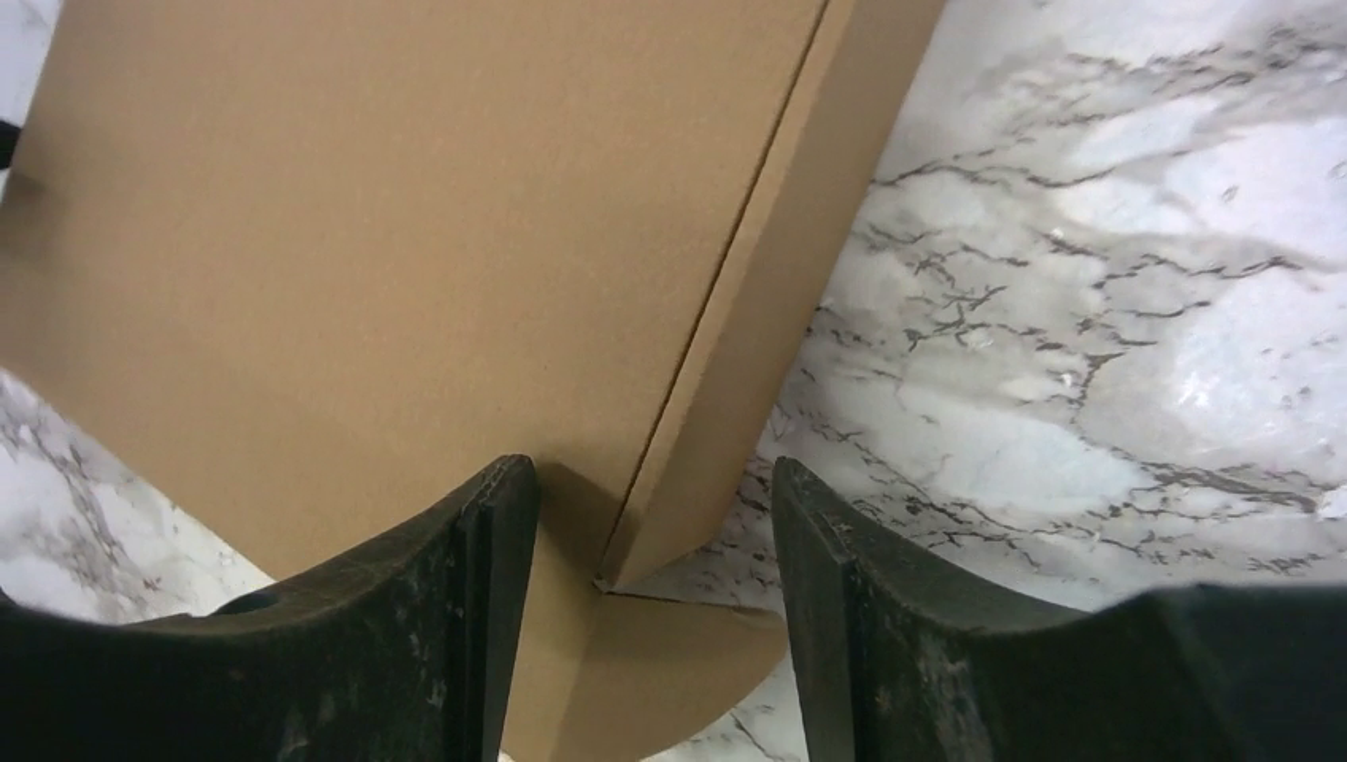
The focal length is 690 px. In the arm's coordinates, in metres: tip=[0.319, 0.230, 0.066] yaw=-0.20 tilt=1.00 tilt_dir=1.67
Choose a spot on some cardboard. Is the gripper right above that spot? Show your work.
Cardboard: pixel (418, 237)
Spot straight below the gripper: (653, 472)
Offset right in the image: about -0.056 m
Offset up in the image: about 0.055 m
Image right, in the arm's axes = (cos(yaw), sin(yaw)) = (cos(-0.20), sin(-0.20)) = (0.980, -0.199)
Image up, in the arm's axes = (-sin(yaw), cos(yaw)) = (0.199, 0.980)
Move = offset right * image right + offset up * image up = -0.056 * (0.980, -0.199) + 0.055 * (0.199, 0.980) = (-0.044, 0.065) m
New position = tip + move = (0.319, 0.230) + (-0.044, 0.065) = (0.275, 0.295) m
Distance to move = sqrt((-0.044)^2 + 0.065^2) = 0.078 m
Lined up (within 0.02 m)? 0.078 >= 0.02, so no
